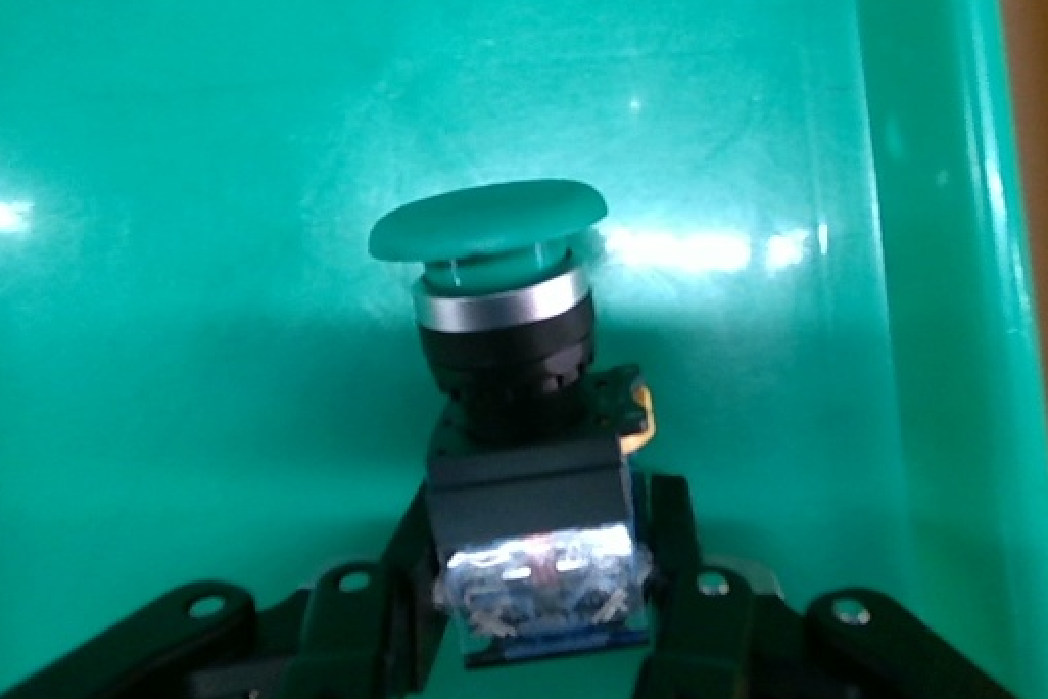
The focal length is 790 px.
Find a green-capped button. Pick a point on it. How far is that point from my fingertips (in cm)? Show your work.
Where the fingertips would meet: pixel (559, 524), depth ≈ 16.4 cm
Green-capped button: pixel (491, 238), depth ≈ 12.3 cm
Ahead = object depth - fingertip depth = 12.3 - 16.4 = -4.1 cm
Right of the fingertips ≈ -0.8 cm
Down from the fingertips ≈ -5.9 cm
Straight-line distance = √(ahead² + right² + down²) = √((-4.1)² + (-0.8)² + (-5.9)²) = 7.2 cm
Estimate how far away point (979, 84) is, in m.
0.16
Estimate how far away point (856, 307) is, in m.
0.17
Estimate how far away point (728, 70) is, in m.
0.18
